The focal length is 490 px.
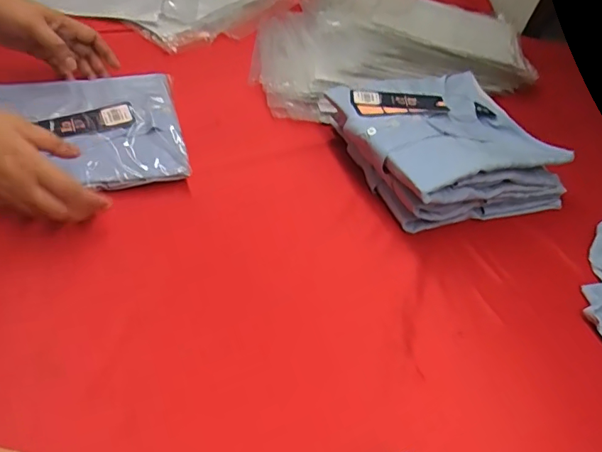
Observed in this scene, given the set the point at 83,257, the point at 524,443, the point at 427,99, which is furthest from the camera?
the point at 427,99

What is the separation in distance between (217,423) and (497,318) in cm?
30.7

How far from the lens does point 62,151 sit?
49.8 centimetres

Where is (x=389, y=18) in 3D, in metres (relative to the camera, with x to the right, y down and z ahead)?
(0.162, -0.379, 0.889)

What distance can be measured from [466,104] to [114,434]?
56.7 cm

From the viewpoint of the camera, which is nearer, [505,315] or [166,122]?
[505,315]

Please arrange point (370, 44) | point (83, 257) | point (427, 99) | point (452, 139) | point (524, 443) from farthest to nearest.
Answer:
1. point (370, 44)
2. point (427, 99)
3. point (452, 139)
4. point (83, 257)
5. point (524, 443)

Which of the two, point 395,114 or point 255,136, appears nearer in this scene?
point 395,114

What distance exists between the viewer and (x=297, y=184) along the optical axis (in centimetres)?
60.7

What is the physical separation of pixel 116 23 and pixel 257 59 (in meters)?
0.27

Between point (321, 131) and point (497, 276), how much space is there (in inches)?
12.14

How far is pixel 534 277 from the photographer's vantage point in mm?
561

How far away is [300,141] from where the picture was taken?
2.213 feet

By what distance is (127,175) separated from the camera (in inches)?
21.81

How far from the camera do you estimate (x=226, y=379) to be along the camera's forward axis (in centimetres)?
45.7

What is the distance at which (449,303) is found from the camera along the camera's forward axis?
1.687ft

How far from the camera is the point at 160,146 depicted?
1.894 feet

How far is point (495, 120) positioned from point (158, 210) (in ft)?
1.47

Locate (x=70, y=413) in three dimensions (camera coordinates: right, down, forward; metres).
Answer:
(-0.193, 0.157, 0.408)

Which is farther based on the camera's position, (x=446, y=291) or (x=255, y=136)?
(x=255, y=136)

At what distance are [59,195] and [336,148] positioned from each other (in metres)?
0.35

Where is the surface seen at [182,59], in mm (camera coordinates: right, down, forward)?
(-191, -269, 786)

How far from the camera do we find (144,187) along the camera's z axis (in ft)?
1.84
